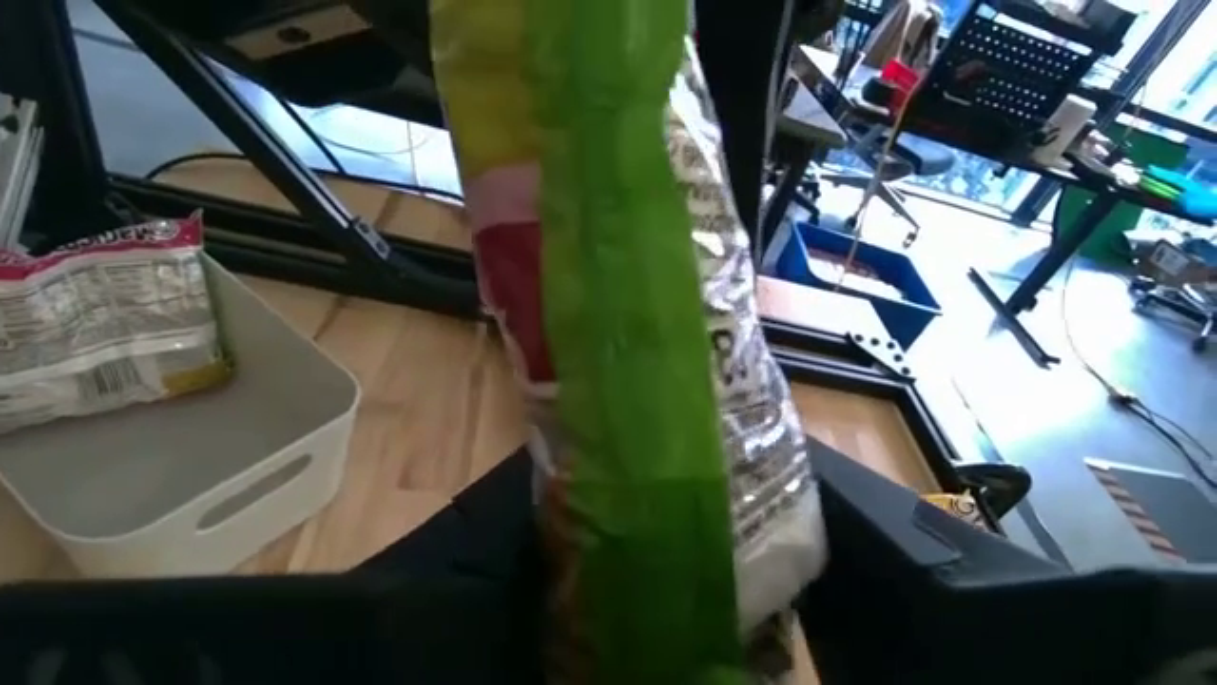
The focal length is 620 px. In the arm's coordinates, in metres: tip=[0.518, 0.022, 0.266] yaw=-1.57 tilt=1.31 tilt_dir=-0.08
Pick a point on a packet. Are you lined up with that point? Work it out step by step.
Packet: at (107, 316)
Spot straight below the gripper: below the image
Offset right in the image ≈ -0.248 m
Offset up in the image ≈ 0.200 m
Image right, in the arm's axes = (cos(yaw), sin(yaw)) = (cos(-1.57), sin(-1.57)) = (0.001, -1.000)
Image up, in the arm's axes = (-sin(yaw), cos(yaw)) = (1.000, 0.001)
Move = offset right × image right + offset up × image up = -0.248 × (0.001, -1.000) + 0.200 × (1.000, 0.001) = (0.200, 0.248) m
Goal = tip + move = (0.518, 0.022) + (0.200, 0.248) = (0.718, 0.270) m
Length of the move = √(0.200² + 0.248²) = 0.319 m
Lined up (within 0.02 m)? 0.319 ≥ 0.02, so no
